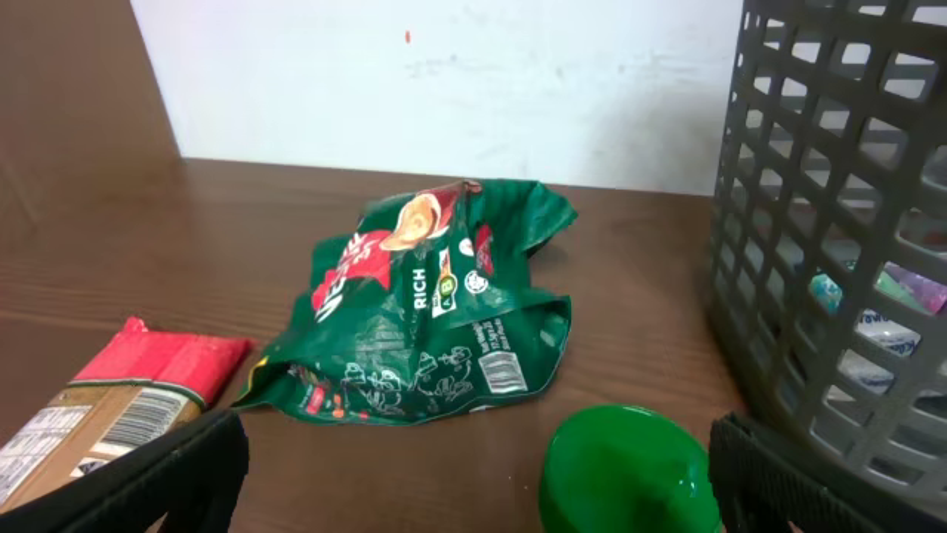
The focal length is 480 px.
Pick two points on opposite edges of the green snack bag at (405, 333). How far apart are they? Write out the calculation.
True span ≈ 16.2 cm
Edges: (405, 194), (405, 424)
Span in the image = 424 − 194 = 230 px
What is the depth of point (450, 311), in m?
0.270
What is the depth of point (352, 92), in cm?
60.1
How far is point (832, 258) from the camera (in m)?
0.209
